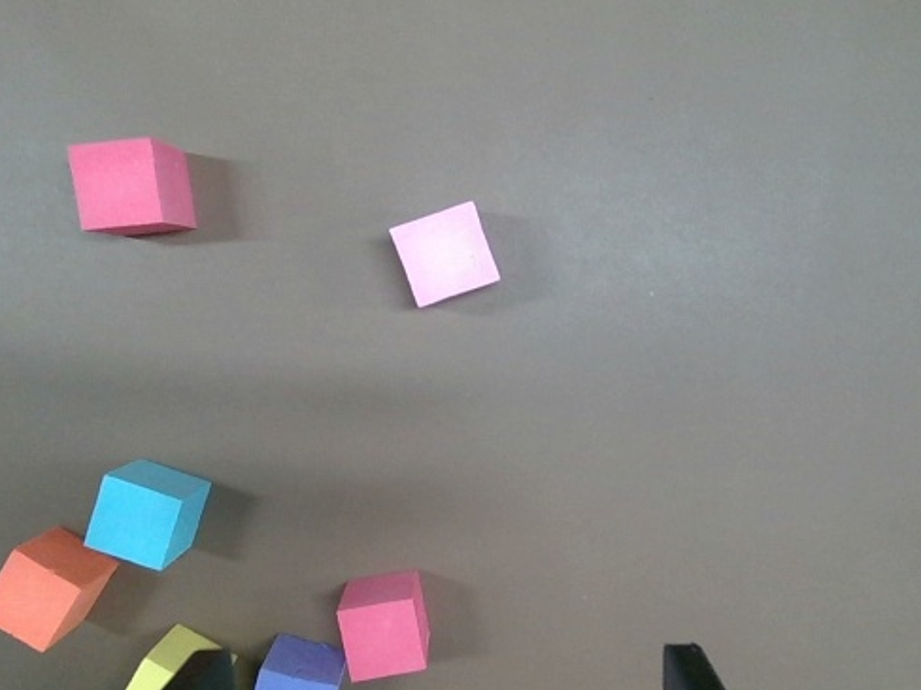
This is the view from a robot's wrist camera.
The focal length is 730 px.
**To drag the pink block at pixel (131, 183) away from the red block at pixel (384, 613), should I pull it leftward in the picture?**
yes

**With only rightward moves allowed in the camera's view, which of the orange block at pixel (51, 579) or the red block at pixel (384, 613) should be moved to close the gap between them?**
the orange block

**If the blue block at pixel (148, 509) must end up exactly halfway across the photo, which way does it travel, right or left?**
right

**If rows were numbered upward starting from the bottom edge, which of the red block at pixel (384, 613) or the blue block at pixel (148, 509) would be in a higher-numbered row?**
the blue block

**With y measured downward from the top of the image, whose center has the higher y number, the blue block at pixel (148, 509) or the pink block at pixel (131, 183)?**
the blue block

